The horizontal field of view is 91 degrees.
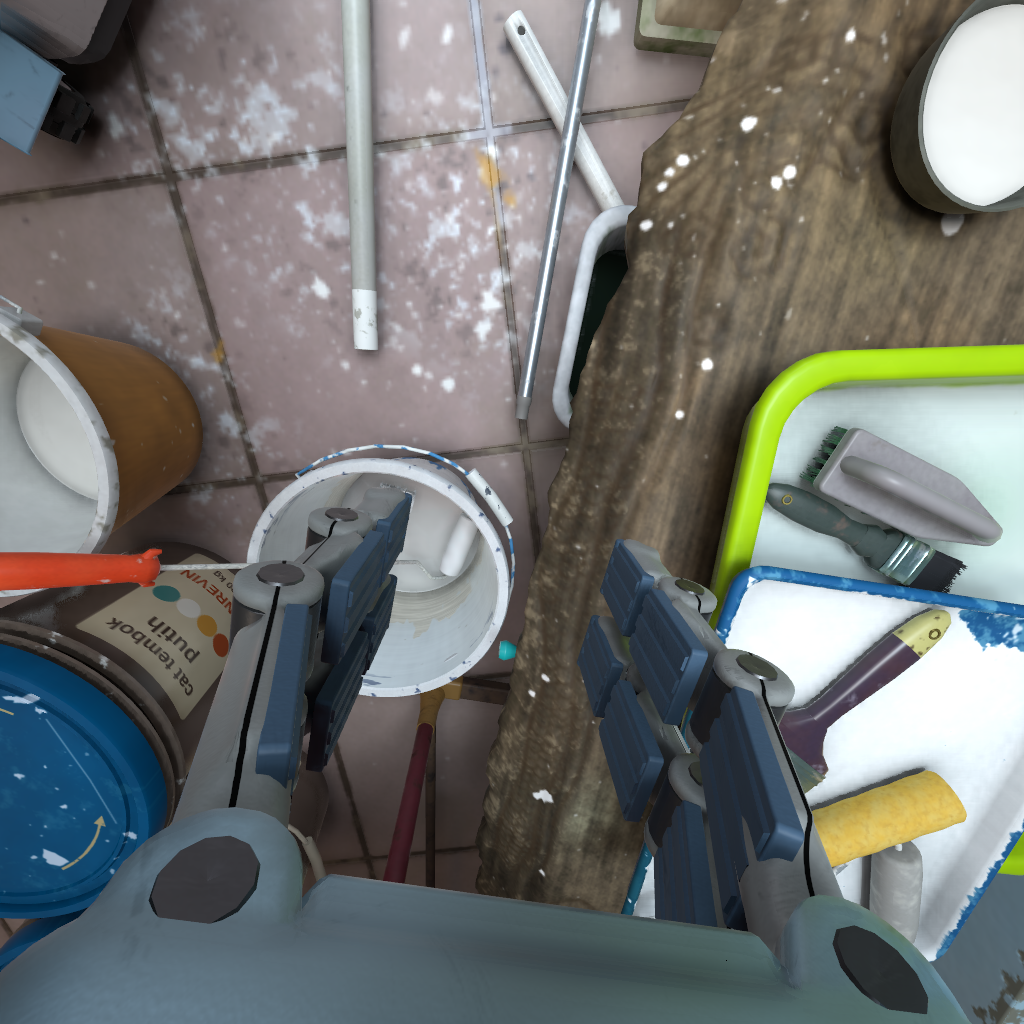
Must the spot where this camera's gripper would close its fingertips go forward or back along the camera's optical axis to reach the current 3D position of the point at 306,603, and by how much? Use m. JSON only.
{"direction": "back", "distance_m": 0.059}

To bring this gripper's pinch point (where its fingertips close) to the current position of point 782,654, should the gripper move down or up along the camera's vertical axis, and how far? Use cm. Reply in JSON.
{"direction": "down", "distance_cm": 7.9}

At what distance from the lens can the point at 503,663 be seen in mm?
876

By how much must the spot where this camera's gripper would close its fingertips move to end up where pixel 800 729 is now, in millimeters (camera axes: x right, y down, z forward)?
(224, 137, 237)

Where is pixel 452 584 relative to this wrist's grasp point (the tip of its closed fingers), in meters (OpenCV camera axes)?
(-0.091, 0.086, 0.652)

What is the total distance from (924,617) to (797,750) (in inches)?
5.33

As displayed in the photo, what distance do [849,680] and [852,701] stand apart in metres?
0.016

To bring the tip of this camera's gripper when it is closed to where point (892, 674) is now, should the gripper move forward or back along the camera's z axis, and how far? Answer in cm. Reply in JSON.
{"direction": "forward", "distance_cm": 22.3}

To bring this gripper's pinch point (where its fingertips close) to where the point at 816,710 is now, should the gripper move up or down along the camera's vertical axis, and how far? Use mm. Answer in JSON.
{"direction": "down", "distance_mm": 123}

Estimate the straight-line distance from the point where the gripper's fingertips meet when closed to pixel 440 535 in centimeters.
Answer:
64.5

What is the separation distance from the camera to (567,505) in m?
0.480

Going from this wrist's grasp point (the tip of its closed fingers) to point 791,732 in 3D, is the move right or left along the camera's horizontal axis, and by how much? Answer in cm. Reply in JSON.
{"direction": "right", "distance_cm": 21.7}

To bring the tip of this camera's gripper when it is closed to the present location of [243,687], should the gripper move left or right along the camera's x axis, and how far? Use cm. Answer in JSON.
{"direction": "left", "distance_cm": 3.3}

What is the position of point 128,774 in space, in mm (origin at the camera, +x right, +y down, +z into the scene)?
(-380, 260, 497)

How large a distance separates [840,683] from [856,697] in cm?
1.3

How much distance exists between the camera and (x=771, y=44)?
0.353 meters

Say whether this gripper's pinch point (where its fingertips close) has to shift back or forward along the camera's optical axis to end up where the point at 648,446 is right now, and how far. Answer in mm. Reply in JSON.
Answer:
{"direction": "forward", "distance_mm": 279}

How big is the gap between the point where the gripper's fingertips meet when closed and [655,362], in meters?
0.330

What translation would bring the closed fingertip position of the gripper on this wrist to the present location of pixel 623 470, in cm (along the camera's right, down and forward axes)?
(10.2, -6.5, 29.5)

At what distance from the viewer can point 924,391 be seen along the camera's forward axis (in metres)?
0.398
